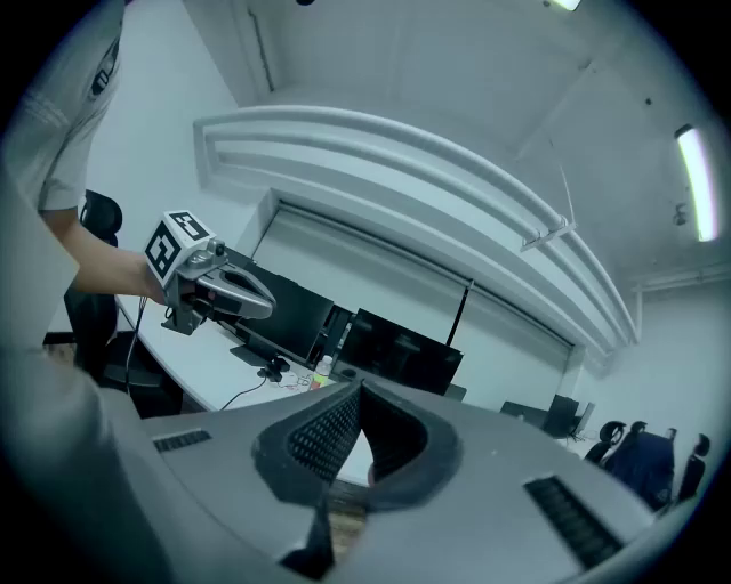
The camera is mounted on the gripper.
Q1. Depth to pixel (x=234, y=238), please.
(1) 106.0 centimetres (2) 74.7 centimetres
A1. 1

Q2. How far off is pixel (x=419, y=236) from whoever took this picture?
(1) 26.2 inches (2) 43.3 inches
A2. 2

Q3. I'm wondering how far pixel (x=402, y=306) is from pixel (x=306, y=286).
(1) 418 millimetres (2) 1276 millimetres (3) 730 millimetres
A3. 3

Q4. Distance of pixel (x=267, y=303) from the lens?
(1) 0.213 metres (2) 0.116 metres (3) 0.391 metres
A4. 1

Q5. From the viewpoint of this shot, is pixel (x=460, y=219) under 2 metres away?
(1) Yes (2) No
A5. 1

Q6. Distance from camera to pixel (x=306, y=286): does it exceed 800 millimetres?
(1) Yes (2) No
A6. 1

